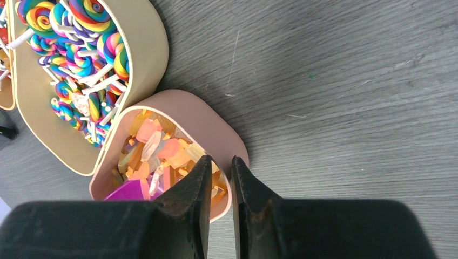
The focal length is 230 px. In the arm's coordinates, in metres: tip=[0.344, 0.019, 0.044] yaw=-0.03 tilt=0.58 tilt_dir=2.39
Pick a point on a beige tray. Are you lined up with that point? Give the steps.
Beige tray: pixel (134, 14)
Spot straight below the gripper: (231, 148)
Gap right in the image ~ -0.057 m
Gap up in the image ~ 0.082 m
Image right, in the arm's axes = (cos(yaw), sin(yaw)) = (cos(-0.03), sin(-0.03)) = (1.000, -0.030)
Image up, in the arm's axes = (-sin(yaw), cos(yaw)) = (0.030, 1.000)
Move = gap right * image right + gap up * image up = -0.057 * (1.000, -0.030) + 0.082 * (0.030, 1.000) = (-0.055, 0.084) m
New position = tip + move = (0.344, 0.019) + (-0.055, 0.084) = (0.289, 0.103) m
Length of the move = sqrt((-0.055)**2 + 0.084**2) = 0.100 m
Lined up (within 0.02 m)? 0.100 >= 0.02, so no
